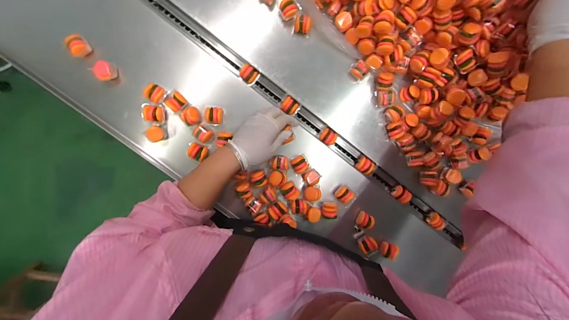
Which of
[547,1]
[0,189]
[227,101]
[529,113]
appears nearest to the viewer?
[529,113]

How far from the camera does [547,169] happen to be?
302mm

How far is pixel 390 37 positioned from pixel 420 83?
0.10m

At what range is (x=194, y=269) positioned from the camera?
0.840 feet

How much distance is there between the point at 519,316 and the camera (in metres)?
0.24

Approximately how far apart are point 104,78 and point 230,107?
42.9 cm

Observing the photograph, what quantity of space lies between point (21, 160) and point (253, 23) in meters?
1.38

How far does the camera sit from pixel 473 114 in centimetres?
52.1

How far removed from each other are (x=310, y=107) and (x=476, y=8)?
0.33 metres

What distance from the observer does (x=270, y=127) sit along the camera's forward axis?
1.553 ft

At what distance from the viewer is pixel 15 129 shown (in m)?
1.20

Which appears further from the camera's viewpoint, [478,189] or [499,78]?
[499,78]

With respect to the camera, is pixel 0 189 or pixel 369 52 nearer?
pixel 369 52

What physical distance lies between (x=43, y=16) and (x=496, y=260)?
3.708ft

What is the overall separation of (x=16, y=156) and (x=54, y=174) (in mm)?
170

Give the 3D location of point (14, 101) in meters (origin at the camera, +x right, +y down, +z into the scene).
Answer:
(-1.183, -0.254, 1.164)

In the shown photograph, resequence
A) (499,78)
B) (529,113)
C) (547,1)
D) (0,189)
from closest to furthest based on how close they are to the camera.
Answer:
(529,113), (547,1), (499,78), (0,189)

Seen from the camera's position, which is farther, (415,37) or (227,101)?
(227,101)

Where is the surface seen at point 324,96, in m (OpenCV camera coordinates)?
(0.083, -0.132, 0.552)

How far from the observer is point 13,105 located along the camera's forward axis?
116.7cm

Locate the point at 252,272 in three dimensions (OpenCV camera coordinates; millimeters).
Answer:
(-35, 120, 286)

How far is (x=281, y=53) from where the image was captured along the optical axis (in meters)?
0.53

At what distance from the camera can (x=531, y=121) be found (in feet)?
1.10
